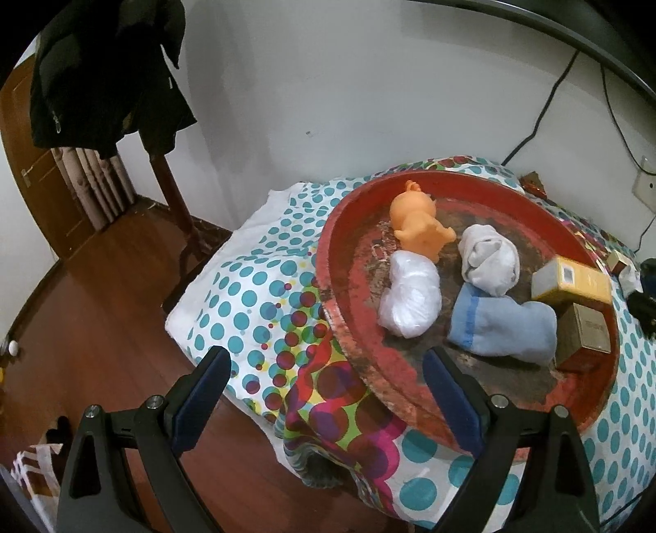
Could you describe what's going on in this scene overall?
A worn round tray holding a small orange toy, a white plastic bundle, rolled-up fabric items and little boxes rests on a patterned cloth in a room. Two dark gripper arms reach in from the bottom of the view. Behind them are a pale wall, some dangling cables and a dark jacket hanging on a wooden stand.

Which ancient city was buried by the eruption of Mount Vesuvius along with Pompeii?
Herculaneum was also buried when Vesuvius erupted in AD 79.

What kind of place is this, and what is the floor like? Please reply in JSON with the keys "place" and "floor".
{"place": "indoor room", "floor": "reddish-brown, wood-look"}

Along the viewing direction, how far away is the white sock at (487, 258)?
171mm

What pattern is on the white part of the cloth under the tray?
Teal polka dots

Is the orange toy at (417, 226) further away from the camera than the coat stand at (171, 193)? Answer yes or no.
No

